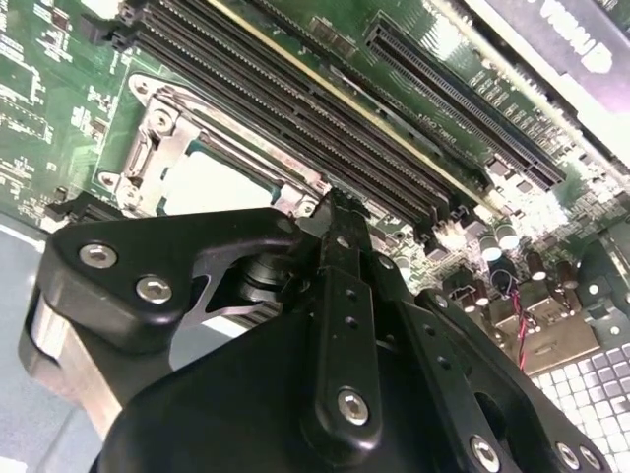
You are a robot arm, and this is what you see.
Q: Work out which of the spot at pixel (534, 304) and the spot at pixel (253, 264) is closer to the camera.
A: The spot at pixel (253, 264)
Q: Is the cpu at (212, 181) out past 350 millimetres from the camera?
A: Nope
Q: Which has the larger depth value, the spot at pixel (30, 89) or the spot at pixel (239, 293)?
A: The spot at pixel (30, 89)
